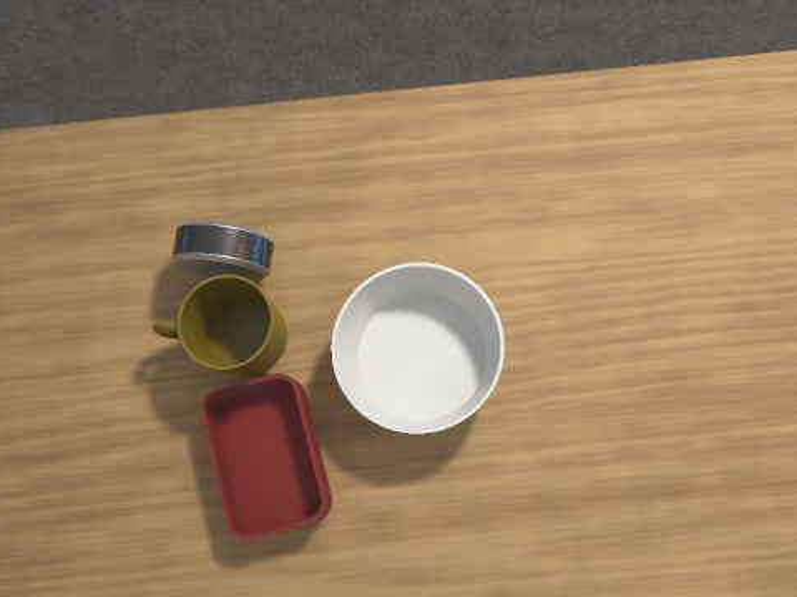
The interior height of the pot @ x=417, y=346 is 2.2 inches.
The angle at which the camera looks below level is 77 degrees.
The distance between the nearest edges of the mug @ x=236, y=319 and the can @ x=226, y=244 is 0.4 inches.
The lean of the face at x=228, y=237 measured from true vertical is 70 degrees.
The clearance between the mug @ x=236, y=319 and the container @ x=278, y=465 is 0.3 inches.
